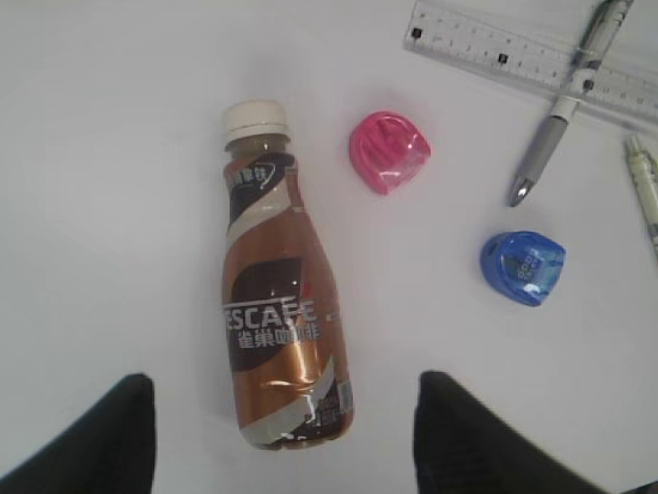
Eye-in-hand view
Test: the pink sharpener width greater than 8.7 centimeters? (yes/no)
no

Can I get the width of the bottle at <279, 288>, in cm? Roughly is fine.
That'd be about 5 centimeters.

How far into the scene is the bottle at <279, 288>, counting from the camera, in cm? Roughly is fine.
The camera is 27 centimeters from the bottle at <279, 288>.

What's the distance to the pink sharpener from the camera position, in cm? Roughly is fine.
The depth is 32 centimeters.

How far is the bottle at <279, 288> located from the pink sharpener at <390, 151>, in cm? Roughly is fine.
That's roughly 11 centimeters.

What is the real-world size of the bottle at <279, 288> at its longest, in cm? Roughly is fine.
16 centimeters or so.

